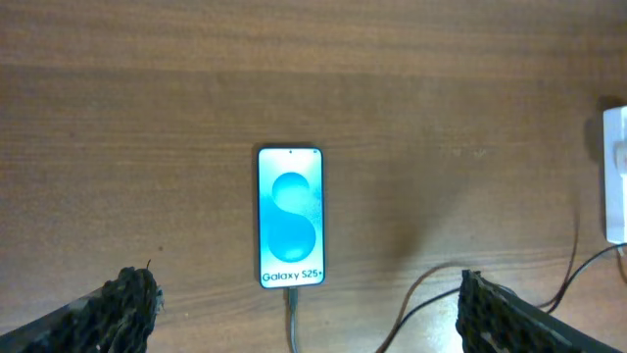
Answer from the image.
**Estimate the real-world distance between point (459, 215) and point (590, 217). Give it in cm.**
roughly 23 cm

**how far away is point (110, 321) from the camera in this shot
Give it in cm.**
Maybe 7 cm.

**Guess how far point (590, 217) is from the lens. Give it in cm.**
Roughly 48 cm from the viewpoint.

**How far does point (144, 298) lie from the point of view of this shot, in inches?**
Maybe 3 in.

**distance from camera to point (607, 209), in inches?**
Maybe 19 in.

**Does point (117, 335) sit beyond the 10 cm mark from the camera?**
no

